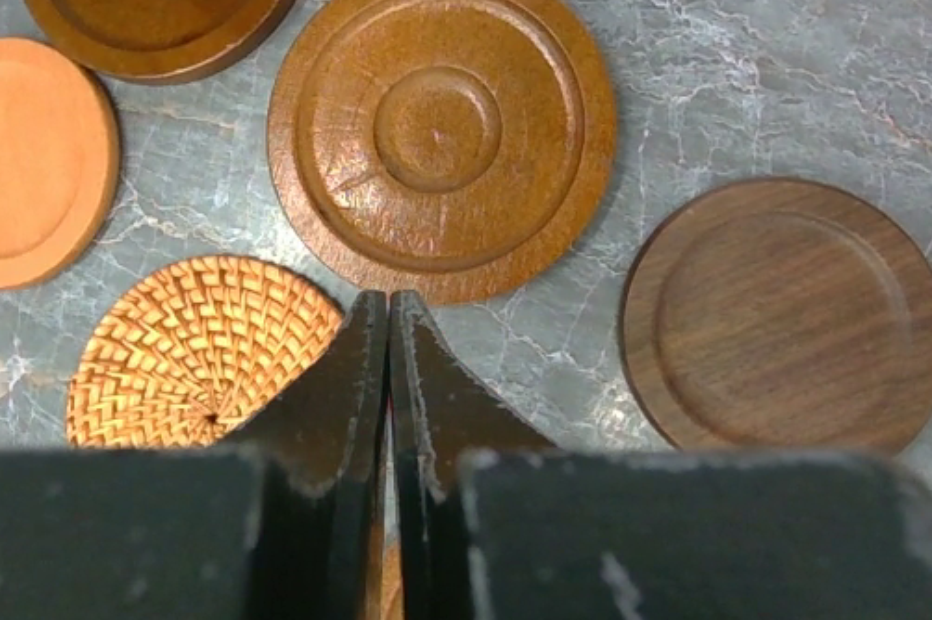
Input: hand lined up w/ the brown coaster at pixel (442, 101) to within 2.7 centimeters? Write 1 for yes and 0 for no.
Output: 0
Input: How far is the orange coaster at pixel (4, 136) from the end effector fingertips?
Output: 19.7 centimeters.
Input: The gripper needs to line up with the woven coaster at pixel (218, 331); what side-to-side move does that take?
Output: 5.8 centimeters to the left.
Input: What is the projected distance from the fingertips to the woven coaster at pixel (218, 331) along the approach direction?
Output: 5.5 centimeters.
